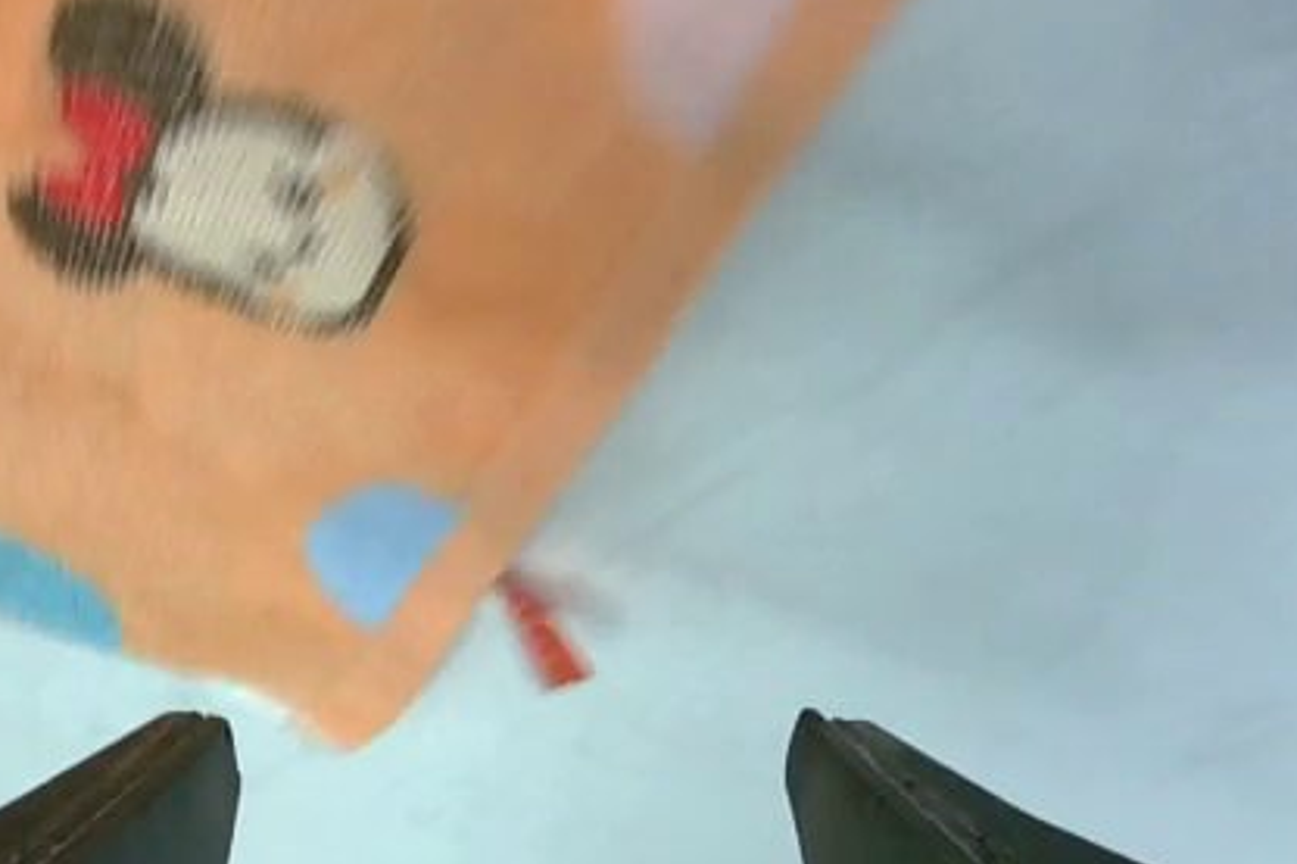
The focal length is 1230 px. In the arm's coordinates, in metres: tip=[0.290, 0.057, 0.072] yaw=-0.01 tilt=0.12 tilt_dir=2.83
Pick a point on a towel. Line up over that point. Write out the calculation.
Towel: pixel (163, 229)
Where the gripper would land: (547, 348)
Gap right in the picture ≈ -0.061 m
Gap up in the picture ≈ 0.015 m
Picture right, in the arm's axes = (cos(yaw), sin(yaw)) = (cos(-0.01), sin(-0.01)) = (1.000, -0.010)
Picture up, in the arm's axes = (-sin(yaw), cos(yaw)) = (0.010, 1.000)
Move = gap right × picture right + gap up × picture up = -0.061 × (1.000, -0.010) + 0.015 × (0.010, 1.000) = (-0.061, 0.016) m
Goal = tip + move = (0.290, 0.057) + (-0.061, 0.016) = (0.229, 0.073) m
Length of the move = √((-0.061)² + 0.016²) = 0.063 m
Already lined up (within 0.02 m)? 0.063 ≥ 0.02, so no
